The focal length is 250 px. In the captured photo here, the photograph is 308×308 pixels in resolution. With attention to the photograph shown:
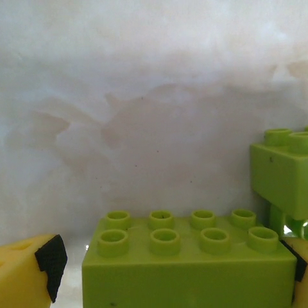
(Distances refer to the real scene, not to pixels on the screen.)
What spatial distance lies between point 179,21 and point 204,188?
0.064 m

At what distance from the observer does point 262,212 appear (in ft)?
0.341

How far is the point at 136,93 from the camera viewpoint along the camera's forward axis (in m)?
0.094

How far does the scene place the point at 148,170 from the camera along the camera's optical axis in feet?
0.324

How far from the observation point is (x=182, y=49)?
0.092m

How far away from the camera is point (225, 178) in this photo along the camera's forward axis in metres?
0.101

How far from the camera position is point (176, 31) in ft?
0.297

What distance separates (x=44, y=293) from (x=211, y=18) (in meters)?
0.110

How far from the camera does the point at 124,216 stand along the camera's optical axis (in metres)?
0.095

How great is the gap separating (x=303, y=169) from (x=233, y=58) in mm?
49

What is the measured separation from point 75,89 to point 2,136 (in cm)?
3.2

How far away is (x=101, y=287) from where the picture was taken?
0.230ft

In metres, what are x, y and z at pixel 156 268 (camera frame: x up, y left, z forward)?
(-0.032, -0.001, 0.070)

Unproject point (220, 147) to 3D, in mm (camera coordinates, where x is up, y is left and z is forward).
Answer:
(3, -26, 99)

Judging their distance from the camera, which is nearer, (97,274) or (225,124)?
(97,274)

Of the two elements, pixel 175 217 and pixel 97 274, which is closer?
pixel 97 274

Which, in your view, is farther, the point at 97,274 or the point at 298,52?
the point at 298,52

